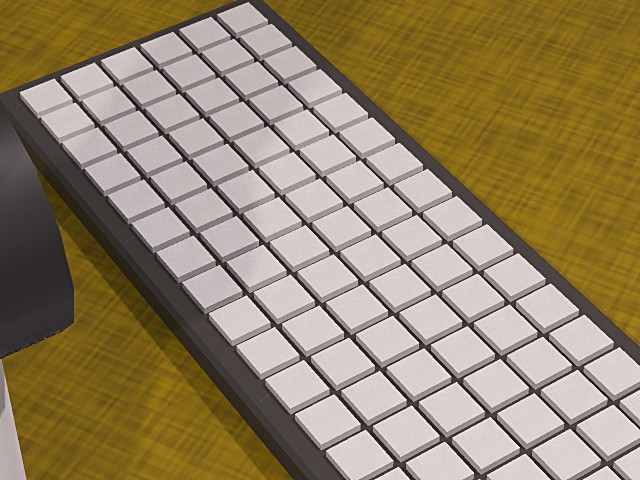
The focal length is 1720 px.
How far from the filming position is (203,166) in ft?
2.213

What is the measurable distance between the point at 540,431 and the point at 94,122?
0.770ft

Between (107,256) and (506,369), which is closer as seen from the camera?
(506,369)

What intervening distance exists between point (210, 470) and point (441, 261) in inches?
4.64

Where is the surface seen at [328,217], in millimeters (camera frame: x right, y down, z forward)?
(3, -9, 653)

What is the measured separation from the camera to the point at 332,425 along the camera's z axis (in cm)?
57.9

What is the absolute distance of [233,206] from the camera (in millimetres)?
661

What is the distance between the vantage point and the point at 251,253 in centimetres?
63.9

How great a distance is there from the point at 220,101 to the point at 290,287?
0.364 ft

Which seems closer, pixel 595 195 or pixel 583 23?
pixel 595 195

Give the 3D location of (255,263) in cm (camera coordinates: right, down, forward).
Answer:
(-2.4, 0.9, 63.5)

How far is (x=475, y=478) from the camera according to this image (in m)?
0.566

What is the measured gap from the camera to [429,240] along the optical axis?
643mm

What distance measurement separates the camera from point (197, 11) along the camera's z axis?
0.779m

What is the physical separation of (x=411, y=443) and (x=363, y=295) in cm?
7.1

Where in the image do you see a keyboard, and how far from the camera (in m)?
(329, 263), 0.635 m

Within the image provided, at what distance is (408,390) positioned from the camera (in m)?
0.590

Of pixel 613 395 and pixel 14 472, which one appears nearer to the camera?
pixel 14 472
